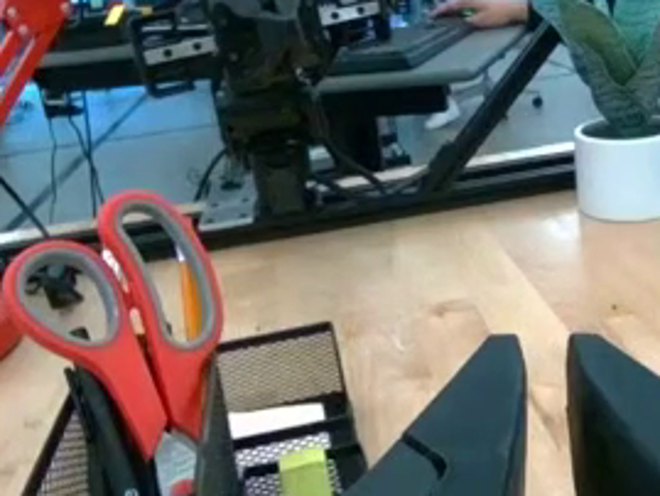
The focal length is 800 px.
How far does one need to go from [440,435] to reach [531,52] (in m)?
0.683

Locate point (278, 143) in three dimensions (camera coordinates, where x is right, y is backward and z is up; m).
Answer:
(-0.044, -0.742, 0.096)

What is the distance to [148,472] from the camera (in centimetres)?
29.5

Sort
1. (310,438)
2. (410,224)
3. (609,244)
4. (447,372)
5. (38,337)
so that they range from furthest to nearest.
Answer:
(410,224)
(609,244)
(447,372)
(310,438)
(38,337)

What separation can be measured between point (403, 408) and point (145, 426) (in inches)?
7.15

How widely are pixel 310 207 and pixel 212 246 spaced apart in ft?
0.314

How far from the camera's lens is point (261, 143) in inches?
29.25

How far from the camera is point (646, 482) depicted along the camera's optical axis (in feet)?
0.229

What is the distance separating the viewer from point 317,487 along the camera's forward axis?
0.342 m

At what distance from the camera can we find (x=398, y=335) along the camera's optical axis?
525mm

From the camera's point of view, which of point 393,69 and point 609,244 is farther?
point 393,69

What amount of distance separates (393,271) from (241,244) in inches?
6.84

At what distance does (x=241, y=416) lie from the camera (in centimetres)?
45.3

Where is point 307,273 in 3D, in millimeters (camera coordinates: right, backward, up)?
(-15, -656, -20)

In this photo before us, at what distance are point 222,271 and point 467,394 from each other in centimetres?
61.9

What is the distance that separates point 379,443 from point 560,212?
35.0 centimetres

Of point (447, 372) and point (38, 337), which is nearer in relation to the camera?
point (38, 337)

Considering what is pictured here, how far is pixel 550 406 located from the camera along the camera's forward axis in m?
0.415

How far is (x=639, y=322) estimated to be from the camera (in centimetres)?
48.0

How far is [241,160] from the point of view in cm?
75.8

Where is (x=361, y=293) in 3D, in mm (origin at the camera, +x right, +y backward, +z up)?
(26, -600, -34)

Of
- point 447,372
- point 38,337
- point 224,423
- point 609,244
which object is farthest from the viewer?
point 609,244

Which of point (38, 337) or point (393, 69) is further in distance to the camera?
point (393, 69)
